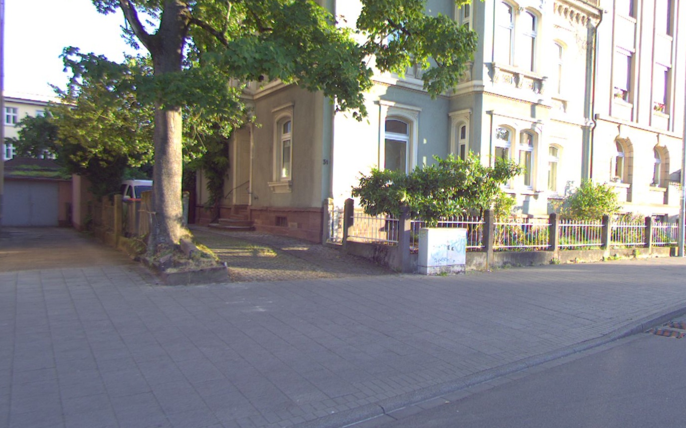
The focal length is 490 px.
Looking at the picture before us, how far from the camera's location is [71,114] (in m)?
11.2

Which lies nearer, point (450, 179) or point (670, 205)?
point (450, 179)

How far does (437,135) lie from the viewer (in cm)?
1560

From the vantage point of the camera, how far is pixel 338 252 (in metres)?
12.1

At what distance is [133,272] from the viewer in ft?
29.1

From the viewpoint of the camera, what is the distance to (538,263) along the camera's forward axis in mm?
12498

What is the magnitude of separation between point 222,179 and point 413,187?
12.0 metres

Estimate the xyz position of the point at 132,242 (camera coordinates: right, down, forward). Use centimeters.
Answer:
(-459, 61, 1132)

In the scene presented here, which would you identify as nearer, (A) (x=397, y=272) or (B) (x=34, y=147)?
(A) (x=397, y=272)

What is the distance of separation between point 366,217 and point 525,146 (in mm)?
6133

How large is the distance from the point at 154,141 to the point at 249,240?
5063 millimetres

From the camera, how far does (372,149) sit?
14326 millimetres

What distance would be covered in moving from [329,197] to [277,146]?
13.0 ft

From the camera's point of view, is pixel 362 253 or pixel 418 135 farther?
pixel 418 135

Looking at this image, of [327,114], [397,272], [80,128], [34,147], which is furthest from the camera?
[34,147]

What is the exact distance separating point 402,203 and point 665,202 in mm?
19358

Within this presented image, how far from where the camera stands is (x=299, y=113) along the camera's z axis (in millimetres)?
14877

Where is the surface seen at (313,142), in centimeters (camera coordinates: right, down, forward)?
(-78, -192, 1390)

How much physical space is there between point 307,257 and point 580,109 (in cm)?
1416

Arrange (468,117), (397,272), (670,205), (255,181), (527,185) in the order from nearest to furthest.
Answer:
(397,272) → (468,117) → (527,185) → (255,181) → (670,205)

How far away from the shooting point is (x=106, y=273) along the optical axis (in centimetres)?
868

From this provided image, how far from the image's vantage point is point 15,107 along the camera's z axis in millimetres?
50540

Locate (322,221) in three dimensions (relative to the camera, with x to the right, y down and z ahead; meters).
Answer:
(-0.52, 0.19, 13.48)
